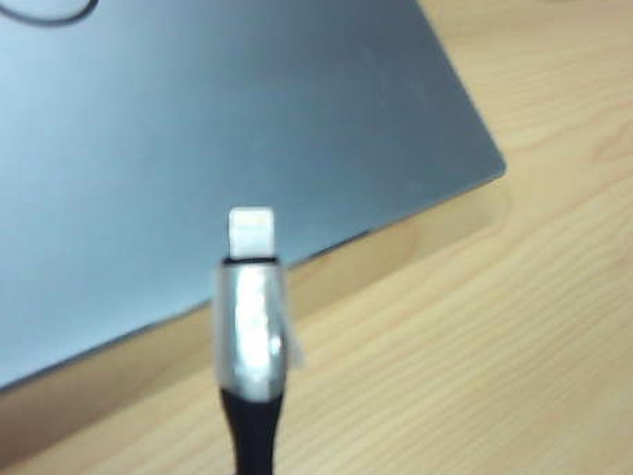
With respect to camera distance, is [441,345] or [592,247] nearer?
[441,345]

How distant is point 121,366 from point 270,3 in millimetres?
145

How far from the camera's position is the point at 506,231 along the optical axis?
29.1 centimetres

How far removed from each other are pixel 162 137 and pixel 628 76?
332 mm

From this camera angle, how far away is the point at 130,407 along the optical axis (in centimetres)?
18.0

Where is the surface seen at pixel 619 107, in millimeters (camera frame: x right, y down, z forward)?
(185, -79, 386)

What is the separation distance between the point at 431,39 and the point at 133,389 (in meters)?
0.197

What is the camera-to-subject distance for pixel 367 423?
0.711 ft

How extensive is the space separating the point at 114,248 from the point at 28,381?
4.1 cm

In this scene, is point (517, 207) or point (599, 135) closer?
point (517, 207)

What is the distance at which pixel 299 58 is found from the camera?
0.784 feet

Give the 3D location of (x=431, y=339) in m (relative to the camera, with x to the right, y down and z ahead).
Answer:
(0.045, 0.040, 0.245)

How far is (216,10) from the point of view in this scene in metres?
0.227

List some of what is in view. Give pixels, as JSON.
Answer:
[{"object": "charging cable", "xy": [252, 339]}]

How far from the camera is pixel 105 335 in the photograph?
0.540 feet

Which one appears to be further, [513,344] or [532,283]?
[532,283]

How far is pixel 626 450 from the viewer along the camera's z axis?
0.276 metres

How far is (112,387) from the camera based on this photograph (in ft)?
0.590
